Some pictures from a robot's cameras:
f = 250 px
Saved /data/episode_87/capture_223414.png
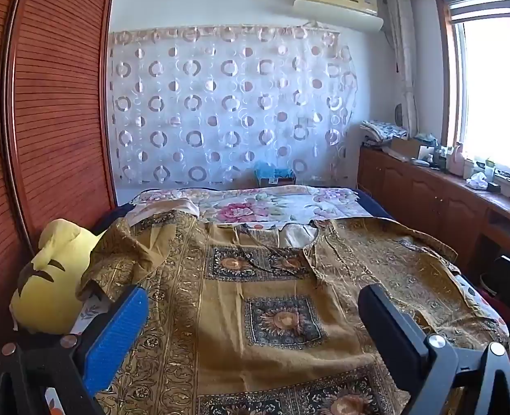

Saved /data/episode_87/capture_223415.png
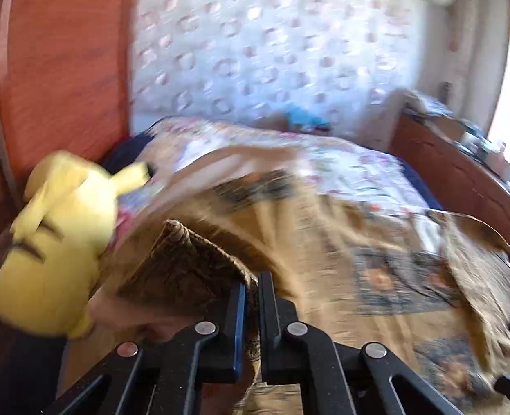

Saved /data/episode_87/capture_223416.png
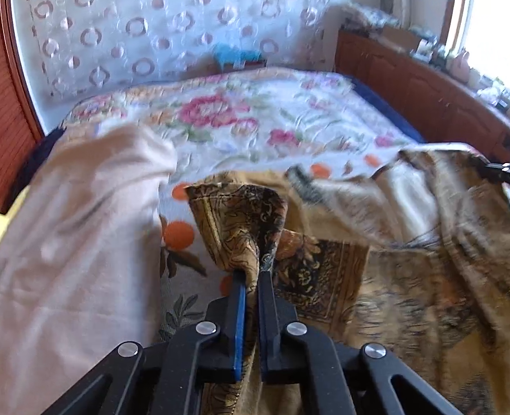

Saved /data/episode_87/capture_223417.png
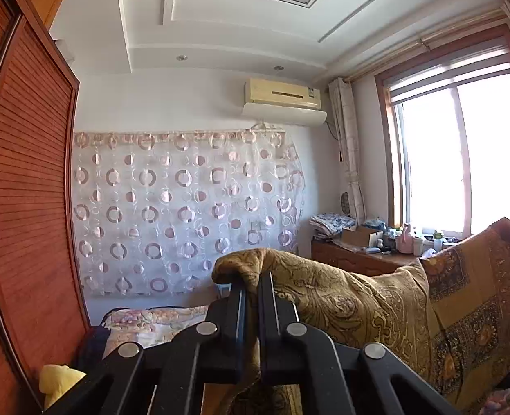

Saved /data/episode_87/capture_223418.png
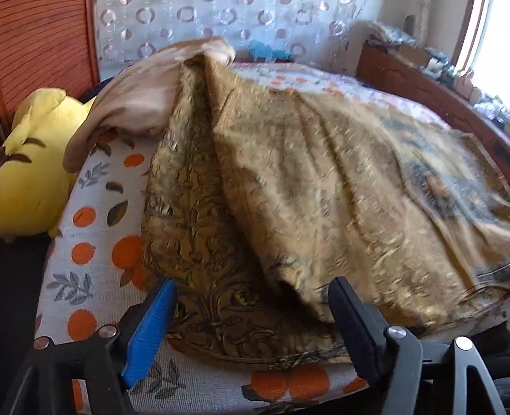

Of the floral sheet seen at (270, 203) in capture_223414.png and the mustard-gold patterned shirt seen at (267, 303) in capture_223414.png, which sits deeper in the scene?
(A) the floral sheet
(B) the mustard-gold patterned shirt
A
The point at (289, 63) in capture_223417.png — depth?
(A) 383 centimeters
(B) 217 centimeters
B
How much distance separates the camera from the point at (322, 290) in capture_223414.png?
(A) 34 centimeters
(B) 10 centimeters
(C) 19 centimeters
A
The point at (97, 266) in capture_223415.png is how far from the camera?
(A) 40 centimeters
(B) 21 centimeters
A
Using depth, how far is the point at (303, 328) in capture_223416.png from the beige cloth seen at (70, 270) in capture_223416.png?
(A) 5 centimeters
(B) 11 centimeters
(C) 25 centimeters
B
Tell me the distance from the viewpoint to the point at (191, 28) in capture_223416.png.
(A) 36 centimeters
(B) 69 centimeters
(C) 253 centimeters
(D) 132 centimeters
D
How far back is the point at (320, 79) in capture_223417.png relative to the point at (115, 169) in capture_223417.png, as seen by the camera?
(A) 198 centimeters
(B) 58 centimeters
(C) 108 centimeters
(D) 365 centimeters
B
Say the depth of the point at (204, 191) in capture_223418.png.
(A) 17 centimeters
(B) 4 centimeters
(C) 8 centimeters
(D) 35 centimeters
A
